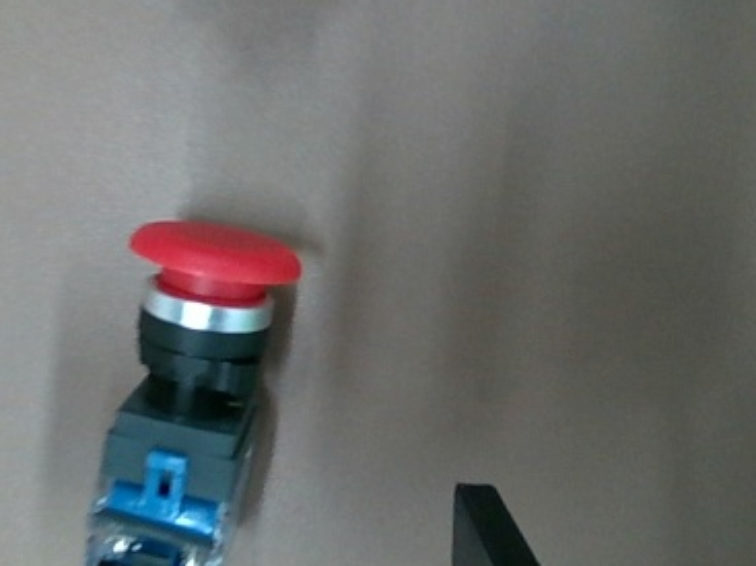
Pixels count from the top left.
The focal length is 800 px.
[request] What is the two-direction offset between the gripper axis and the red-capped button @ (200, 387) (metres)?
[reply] Left by 0.004 m; up by 0.022 m
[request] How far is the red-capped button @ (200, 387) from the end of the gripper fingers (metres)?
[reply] Around 0.023 m
